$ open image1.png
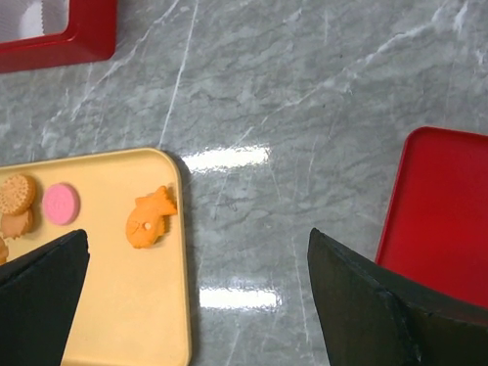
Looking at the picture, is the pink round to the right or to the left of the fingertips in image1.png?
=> left
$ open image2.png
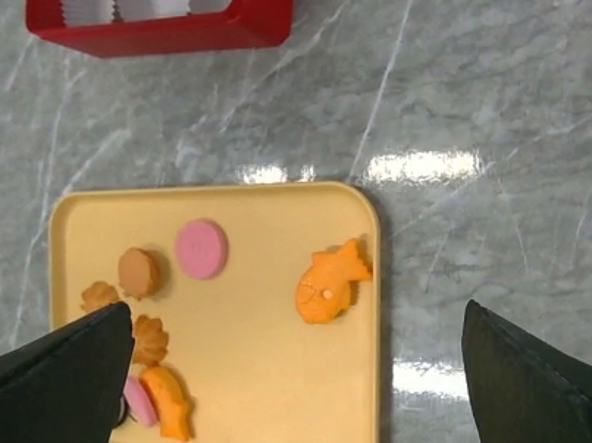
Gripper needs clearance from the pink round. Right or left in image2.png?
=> right
